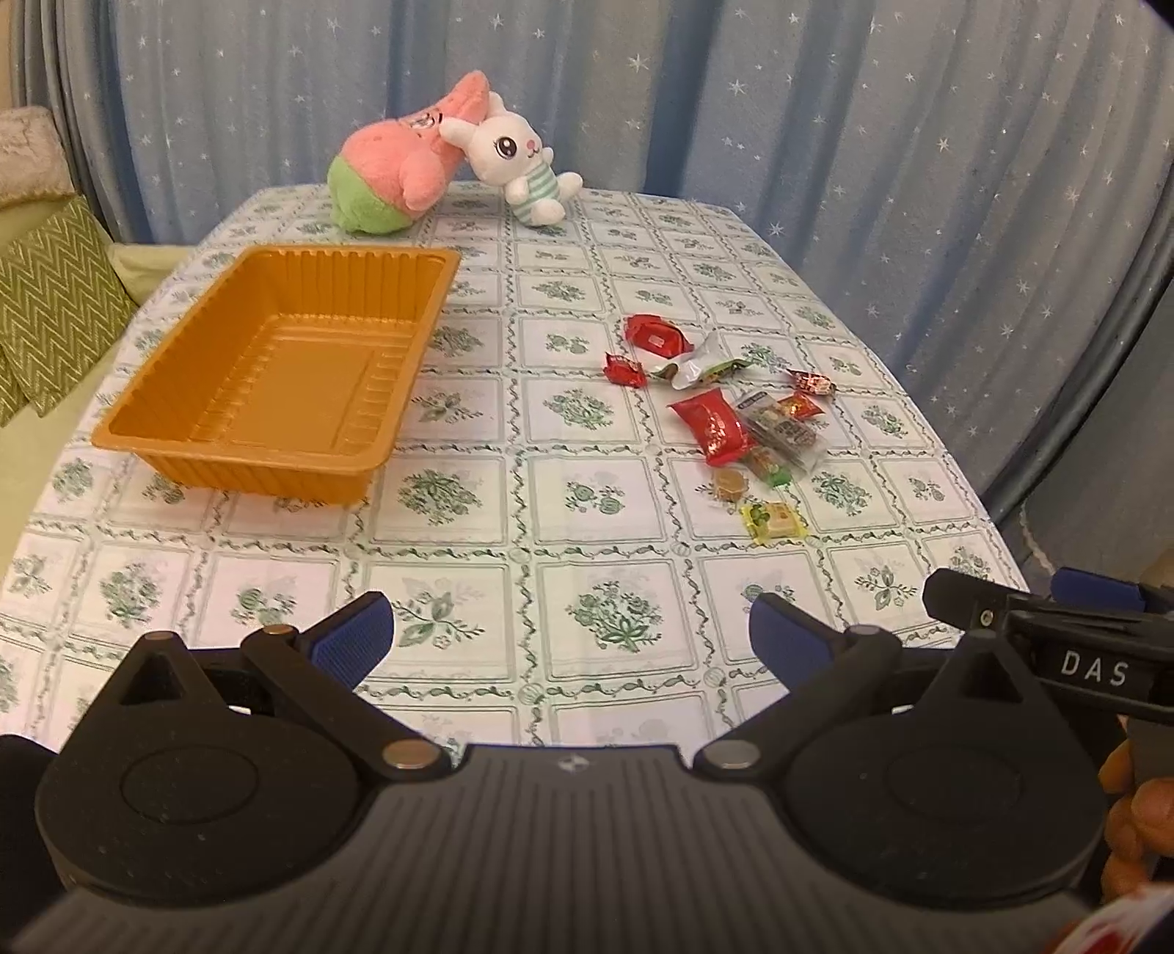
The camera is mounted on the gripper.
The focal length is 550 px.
Held at the same distance in front of a wrist camera, which would block less of the view, the orange tray @ (279, 389) or the red packet @ (711, 419)?
Answer:
the red packet
If I tell someone standing where the camera is to look right of the pink-and-green plush @ (393, 170) to find the red packet @ (711, 419), is that correct advice?
Answer:
yes
In a mirror-image copy of the picture, is the pink-and-green plush @ (393, 170) farther left than the red packet @ (711, 419)?
Answer:
no
If y grows downward from the top of the photo, does the pink-and-green plush @ (393, 170) have a bigger y than the red packet @ (711, 419)?
Answer:
no
